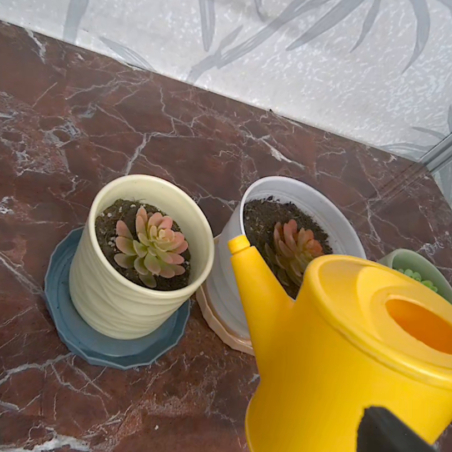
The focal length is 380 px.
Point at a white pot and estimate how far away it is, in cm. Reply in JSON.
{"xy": [126, 309], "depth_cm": 27.9}
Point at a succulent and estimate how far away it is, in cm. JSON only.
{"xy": [152, 249], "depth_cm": 29.4}
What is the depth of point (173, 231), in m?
0.33
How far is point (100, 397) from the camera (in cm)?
30.4
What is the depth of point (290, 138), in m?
0.65
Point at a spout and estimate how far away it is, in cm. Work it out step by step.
Pixel: (267, 302)
Edges: (242, 305), (286, 294)
Span in pixels = √((286 - 242)² + (305 - 294)²) = 45 px
Physical span ≈ 3.1 cm
Distance = focal length · physical span / span in pixels = 380 · 3.1 / 45 = 26.2 cm
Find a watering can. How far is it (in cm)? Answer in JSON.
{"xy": [371, 341], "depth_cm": 17.3}
